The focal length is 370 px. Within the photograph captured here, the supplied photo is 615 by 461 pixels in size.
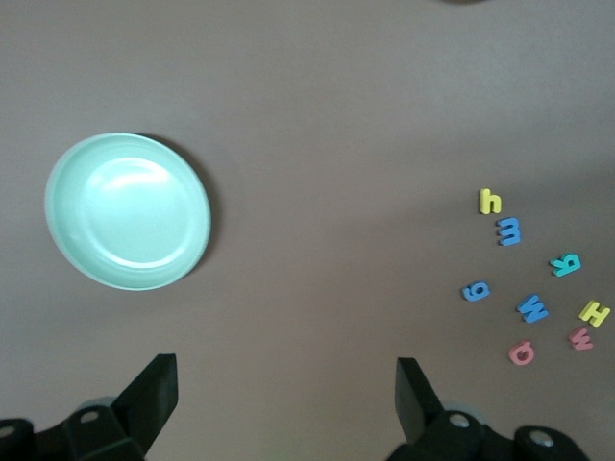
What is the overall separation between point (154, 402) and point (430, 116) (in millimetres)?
445

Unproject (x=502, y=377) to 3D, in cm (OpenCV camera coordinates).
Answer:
(29.0, 21.7, 56.0)

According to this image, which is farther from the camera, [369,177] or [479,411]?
[479,411]

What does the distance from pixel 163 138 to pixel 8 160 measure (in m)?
0.200

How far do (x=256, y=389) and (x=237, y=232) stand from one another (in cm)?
24.1

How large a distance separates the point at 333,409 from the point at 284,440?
93 mm

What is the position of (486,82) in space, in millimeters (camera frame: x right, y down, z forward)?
(218, -189, 458)

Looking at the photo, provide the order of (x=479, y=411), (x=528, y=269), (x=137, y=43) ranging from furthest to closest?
1. (x=479, y=411)
2. (x=528, y=269)
3. (x=137, y=43)

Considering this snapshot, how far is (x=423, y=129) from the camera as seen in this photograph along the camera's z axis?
1.540 ft

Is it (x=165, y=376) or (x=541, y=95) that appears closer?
(x=165, y=376)

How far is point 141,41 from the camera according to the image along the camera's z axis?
43.7 cm

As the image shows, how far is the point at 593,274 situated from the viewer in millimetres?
524

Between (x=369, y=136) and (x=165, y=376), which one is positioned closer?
(x=165, y=376)

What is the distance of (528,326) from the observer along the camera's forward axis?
540 millimetres

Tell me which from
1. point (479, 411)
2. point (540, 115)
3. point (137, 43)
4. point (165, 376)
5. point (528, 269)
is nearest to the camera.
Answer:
point (165, 376)

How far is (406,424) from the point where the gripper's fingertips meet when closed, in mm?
56

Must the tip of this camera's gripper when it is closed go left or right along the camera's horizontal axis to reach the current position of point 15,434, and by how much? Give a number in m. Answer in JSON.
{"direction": "left", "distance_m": 0.065}

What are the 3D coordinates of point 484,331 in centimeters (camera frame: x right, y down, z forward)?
(25.4, 14.2, 54.0)

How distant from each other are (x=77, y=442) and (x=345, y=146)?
42.5 cm

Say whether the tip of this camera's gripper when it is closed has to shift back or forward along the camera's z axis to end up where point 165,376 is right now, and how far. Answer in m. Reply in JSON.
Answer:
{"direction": "back", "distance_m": 0.026}

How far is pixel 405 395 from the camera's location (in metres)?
0.135

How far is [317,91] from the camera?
455mm

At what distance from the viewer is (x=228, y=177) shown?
0.477 metres

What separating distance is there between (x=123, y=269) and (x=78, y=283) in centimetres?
7.4

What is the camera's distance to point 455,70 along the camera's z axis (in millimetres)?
454

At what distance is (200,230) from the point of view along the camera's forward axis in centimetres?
47.3

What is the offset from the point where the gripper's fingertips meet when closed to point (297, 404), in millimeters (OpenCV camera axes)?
(-10, 195, 397)
